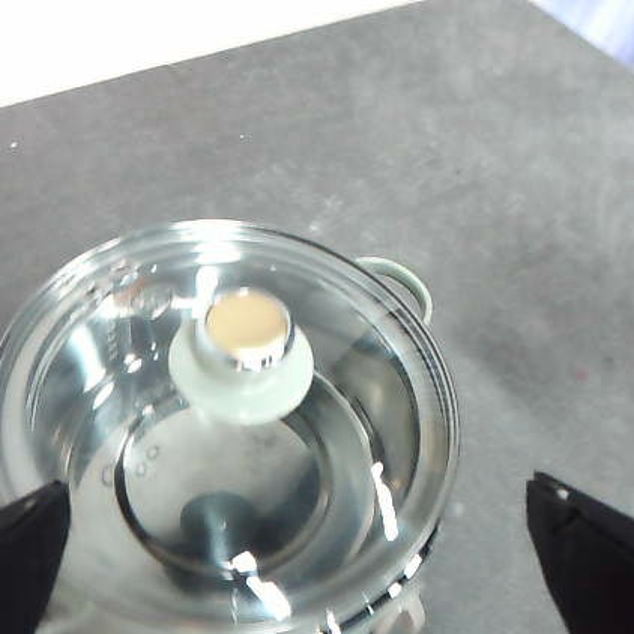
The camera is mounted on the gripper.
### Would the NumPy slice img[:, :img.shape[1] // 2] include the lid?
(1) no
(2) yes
2

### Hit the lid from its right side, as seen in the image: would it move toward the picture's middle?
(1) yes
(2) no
2

